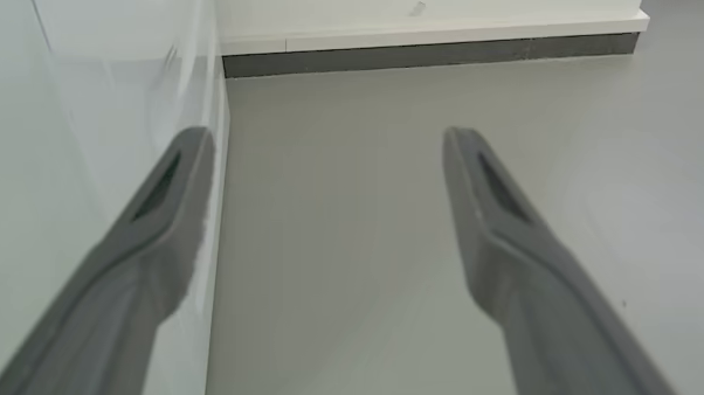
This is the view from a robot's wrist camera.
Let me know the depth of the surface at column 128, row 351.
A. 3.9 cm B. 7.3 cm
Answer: B. 7.3 cm
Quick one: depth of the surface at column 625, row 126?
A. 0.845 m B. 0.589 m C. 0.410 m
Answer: A. 0.845 m
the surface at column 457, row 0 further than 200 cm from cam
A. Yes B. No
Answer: B. No
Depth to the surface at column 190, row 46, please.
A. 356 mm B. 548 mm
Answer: B. 548 mm
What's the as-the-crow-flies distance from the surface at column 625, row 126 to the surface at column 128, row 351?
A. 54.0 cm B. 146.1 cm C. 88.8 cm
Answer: C. 88.8 cm
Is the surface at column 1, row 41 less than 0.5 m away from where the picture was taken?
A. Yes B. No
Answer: A. Yes
